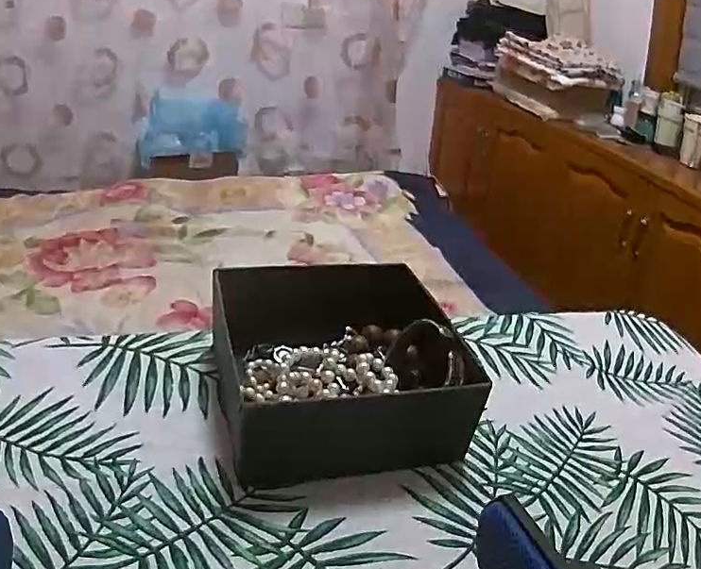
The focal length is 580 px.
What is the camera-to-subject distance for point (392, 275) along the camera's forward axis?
382mm

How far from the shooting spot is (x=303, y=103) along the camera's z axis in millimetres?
2111

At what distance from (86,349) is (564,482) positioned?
30.6 cm

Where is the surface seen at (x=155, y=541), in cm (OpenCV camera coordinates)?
(-8.6, 11.7, 23.5)

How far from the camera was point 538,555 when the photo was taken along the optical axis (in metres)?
0.090

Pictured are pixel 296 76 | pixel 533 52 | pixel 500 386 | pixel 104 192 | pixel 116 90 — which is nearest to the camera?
pixel 500 386

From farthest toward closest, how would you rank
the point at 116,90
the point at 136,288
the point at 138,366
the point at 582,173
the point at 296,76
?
the point at 296,76
the point at 116,90
the point at 582,173
the point at 136,288
the point at 138,366

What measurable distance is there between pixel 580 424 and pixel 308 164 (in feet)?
6.429

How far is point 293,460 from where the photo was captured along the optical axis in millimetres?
270

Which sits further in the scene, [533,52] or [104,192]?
[533,52]

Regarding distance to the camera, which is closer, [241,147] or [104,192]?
[104,192]

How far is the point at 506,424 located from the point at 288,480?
14.6 centimetres

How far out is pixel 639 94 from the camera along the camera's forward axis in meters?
1.715

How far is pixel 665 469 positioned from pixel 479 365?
6.38 inches

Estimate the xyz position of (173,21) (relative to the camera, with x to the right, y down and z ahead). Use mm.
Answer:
(-582, -944, 1835)

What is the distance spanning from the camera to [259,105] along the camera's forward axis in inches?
81.52

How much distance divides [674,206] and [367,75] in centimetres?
125.3

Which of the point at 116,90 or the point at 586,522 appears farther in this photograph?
the point at 116,90

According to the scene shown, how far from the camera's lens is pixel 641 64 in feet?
5.787

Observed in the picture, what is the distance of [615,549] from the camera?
10.48 inches

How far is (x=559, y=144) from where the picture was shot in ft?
5.509

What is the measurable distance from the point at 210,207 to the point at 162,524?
113.9cm

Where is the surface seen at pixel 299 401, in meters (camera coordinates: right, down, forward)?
(-0.022, 0.051, 0.251)
